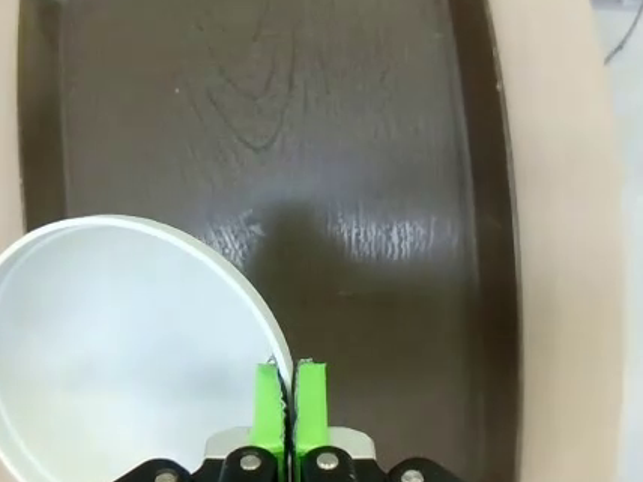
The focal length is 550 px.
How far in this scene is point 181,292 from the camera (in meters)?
0.17

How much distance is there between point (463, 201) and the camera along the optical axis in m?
0.29

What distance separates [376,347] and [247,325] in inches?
5.98

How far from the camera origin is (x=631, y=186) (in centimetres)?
109.7

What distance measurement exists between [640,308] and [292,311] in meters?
1.10

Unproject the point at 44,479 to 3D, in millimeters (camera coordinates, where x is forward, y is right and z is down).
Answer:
(171, -102, 89)

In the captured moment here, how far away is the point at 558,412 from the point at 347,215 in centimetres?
17.0

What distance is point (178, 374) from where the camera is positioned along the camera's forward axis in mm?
176

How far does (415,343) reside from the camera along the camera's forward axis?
0.983 feet

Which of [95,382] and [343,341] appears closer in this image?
[95,382]

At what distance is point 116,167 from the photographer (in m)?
0.32

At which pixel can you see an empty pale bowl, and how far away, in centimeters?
[104,349], 17.6 centimeters

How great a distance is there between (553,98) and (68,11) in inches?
12.43

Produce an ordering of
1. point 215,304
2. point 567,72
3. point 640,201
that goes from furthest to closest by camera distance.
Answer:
point 640,201 > point 567,72 > point 215,304

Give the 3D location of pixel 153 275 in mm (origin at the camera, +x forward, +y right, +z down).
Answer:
(166, -53, 11)

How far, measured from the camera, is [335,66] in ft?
0.98

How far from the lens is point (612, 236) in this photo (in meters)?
0.28

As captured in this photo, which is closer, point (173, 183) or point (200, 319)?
point (200, 319)
